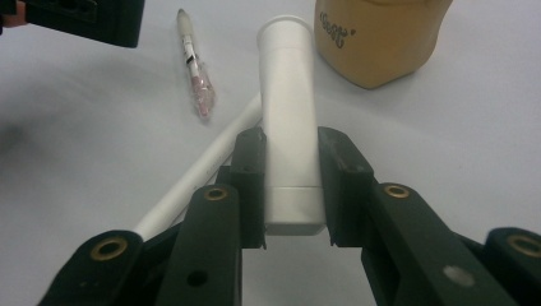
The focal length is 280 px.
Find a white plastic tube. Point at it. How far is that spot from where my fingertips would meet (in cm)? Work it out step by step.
Where the fingertips would meet: pixel (292, 169), depth ≈ 11.2 cm
White plastic tube: pixel (294, 191), depth ≈ 8.0 cm
Forward = object depth - fingertip depth = 8.0 - 11.2 = -3.2 cm
Right of the fingertips ≈ -0.2 cm
Down from the fingertips ≈ 0.5 cm
Total distance = √(forward² + right² + down²) = √((-3.2)² + (-0.2)² + 0.5²) = 3.2 cm
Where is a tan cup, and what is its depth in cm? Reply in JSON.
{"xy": [377, 35], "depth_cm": 15.5}
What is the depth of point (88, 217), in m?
0.149
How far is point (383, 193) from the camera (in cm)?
7.0
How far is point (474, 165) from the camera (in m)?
0.149
